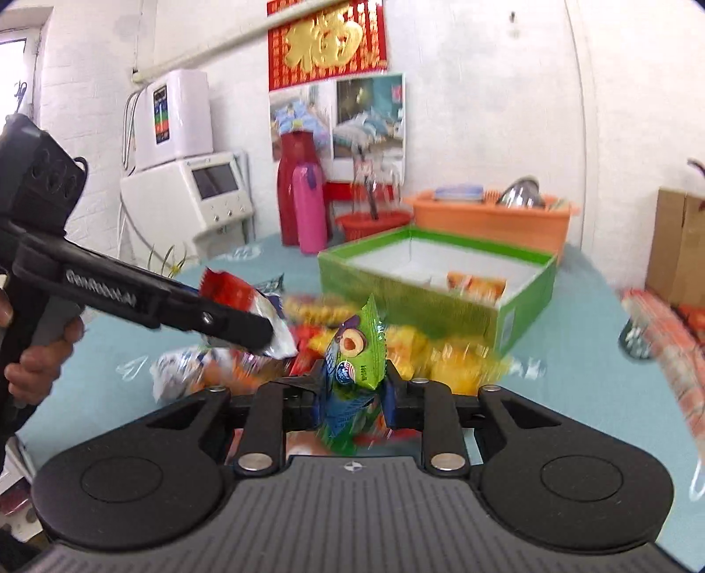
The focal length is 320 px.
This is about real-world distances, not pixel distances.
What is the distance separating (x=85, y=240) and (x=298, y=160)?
837mm

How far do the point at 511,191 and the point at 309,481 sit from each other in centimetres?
53.5

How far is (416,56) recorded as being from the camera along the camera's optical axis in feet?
2.107

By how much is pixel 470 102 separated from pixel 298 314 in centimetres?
63.3

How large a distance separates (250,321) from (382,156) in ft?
2.306

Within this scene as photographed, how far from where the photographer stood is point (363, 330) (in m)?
0.125

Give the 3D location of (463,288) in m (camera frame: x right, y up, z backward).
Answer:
(0.120, -0.002, -0.348)

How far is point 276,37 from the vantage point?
2.424 ft

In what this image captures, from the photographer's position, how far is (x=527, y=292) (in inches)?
12.31

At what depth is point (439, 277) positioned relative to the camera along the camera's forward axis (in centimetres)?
52.3

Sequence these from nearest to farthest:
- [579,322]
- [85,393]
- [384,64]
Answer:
[85,393]
[579,322]
[384,64]

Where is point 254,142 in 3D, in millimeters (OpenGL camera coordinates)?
(-305, 439, -902)

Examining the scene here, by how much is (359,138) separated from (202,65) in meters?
0.678

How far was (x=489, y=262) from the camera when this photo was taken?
1.569 ft

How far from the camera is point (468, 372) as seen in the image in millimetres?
217

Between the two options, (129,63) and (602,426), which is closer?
(602,426)

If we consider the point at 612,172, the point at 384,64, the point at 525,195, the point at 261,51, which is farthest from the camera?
the point at 261,51

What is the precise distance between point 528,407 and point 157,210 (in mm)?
1037

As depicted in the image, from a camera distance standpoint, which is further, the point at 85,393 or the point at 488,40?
the point at 488,40

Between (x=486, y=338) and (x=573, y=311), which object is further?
(x=573, y=311)

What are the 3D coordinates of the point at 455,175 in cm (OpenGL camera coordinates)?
(24.1, 26.4, -72.5)

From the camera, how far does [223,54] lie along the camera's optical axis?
0.822 metres

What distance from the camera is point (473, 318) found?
29.4cm
